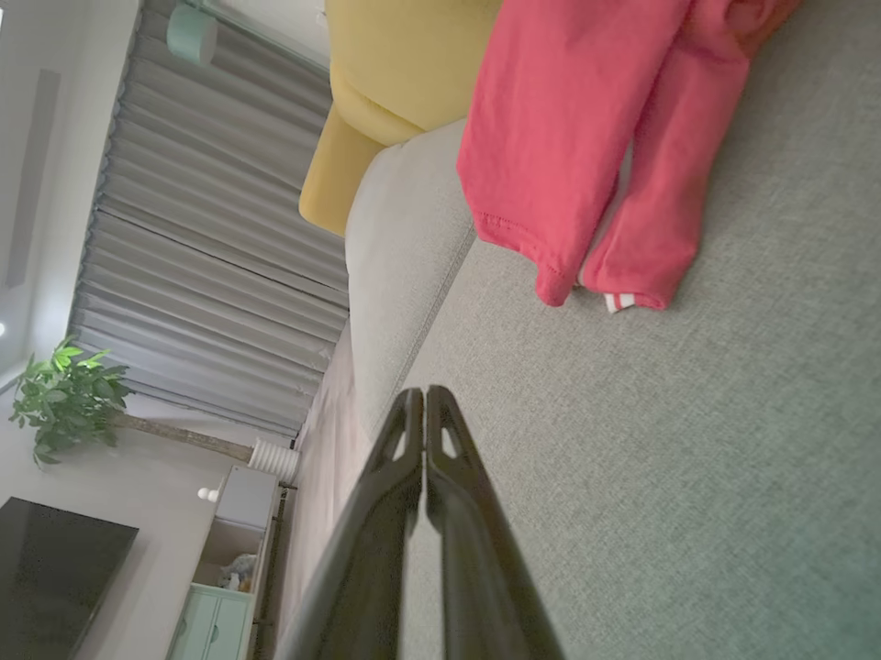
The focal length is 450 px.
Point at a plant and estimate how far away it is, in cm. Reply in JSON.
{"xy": [67, 400], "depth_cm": 293.8}
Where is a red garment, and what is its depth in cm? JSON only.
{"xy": [576, 138], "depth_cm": 19.0}
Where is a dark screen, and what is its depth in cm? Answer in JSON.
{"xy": [5, 578], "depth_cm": 210.5}
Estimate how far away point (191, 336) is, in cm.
381.4
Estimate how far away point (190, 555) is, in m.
2.714
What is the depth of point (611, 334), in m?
0.193
